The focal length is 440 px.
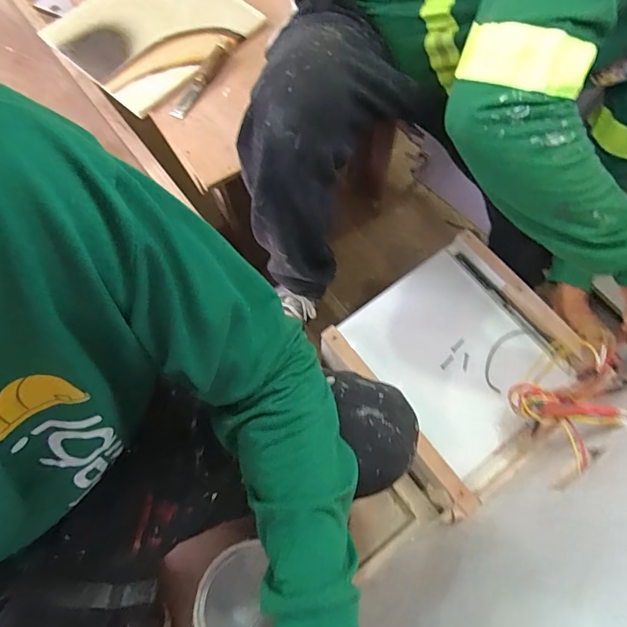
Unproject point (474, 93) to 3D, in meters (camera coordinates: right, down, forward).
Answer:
(0.156, -0.213, 0.428)

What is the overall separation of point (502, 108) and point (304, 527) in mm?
413

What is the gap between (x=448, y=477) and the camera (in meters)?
0.695

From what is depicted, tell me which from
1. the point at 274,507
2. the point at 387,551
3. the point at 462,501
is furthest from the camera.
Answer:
the point at 387,551

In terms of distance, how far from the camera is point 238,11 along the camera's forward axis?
3.108 feet

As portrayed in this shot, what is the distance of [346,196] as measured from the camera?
1449mm

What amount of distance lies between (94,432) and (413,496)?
2.099 feet

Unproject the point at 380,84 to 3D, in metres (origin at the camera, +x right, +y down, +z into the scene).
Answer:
(0.093, -0.318, 0.614)

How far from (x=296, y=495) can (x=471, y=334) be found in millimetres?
545

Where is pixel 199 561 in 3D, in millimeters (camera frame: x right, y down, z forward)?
(-212, 462, 820)

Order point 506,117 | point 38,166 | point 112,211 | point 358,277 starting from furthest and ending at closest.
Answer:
point 358,277 → point 506,117 → point 112,211 → point 38,166

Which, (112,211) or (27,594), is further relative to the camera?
(27,594)

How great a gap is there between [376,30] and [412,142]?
80.6cm

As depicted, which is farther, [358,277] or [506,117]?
[358,277]

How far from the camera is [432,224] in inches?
56.67

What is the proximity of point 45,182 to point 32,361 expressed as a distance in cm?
10.7

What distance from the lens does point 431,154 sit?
139.5cm

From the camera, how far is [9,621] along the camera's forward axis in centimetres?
41.5

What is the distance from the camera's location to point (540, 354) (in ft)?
2.470

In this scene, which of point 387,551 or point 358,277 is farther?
point 358,277

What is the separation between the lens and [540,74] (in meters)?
0.398

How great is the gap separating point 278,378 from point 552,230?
34.8 cm

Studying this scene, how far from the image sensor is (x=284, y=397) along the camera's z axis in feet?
1.250
